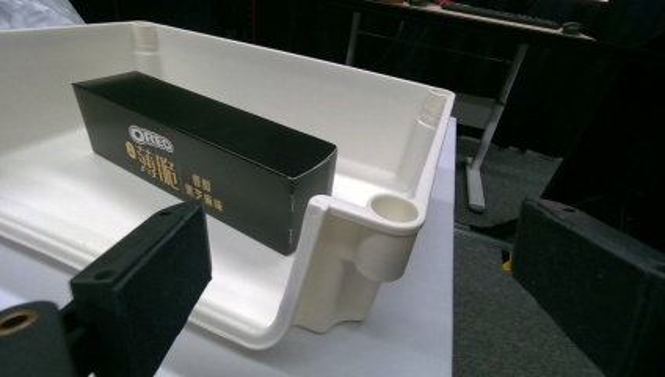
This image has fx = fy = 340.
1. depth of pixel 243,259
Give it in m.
Approximately 0.194 m.
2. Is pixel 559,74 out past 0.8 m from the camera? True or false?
True.
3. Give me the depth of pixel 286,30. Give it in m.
Approximately 2.036 m.
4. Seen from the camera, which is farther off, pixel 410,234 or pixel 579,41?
Pixel 579,41.
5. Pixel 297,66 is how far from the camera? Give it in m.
Approximately 0.290 m.
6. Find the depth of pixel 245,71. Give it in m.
Approximately 0.307 m.
